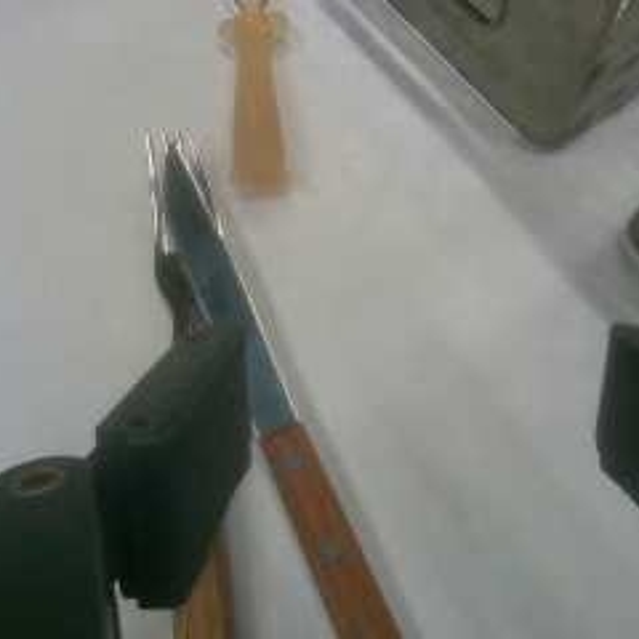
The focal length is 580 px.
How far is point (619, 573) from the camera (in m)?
0.162
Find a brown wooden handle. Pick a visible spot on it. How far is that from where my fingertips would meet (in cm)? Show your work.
Where the fingertips would meet: pixel (417, 353), depth ≈ 11.2 cm
Brown wooden handle: pixel (347, 587), depth ≈ 15.2 cm
Ahead = object depth - fingertip depth = 15.2 - 11.2 = 4.0 cm
Right of the fingertips ≈ -1.5 cm
Down from the fingertips ≈ 6.4 cm
Distance = √(ahead² + right² + down²) = √(4.0² + (-1.5)² + 6.4²) = 7.7 cm
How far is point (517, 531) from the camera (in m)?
0.167
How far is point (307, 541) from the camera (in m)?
0.157
